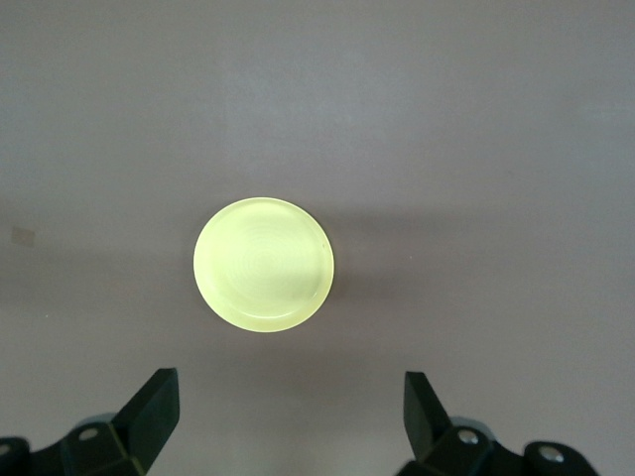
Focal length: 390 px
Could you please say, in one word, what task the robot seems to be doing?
Reaching
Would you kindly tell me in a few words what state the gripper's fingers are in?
Open, spread apart
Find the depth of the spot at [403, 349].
around 0.552 m
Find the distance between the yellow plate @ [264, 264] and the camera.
around 0.523 m
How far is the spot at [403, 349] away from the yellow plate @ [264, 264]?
around 0.234 m
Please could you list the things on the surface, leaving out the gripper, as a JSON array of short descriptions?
["round yellow-green plate", "small tan square mark"]
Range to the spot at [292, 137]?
around 0.490 m
